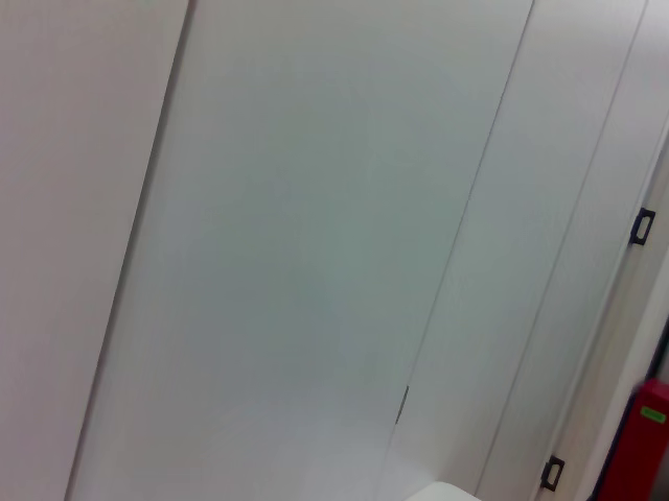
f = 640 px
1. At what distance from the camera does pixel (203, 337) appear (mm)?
Approx. 370 millimetres.
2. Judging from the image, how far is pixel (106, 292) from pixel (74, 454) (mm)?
Approx. 86 millimetres.
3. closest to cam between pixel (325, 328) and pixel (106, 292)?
Pixel (106, 292).
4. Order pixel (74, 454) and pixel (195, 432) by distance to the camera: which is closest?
Pixel (74, 454).
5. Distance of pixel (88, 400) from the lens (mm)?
Approx. 319 millimetres.
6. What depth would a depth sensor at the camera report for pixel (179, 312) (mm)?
Approx. 348 millimetres.
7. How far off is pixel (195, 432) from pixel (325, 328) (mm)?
Approx. 129 millimetres.
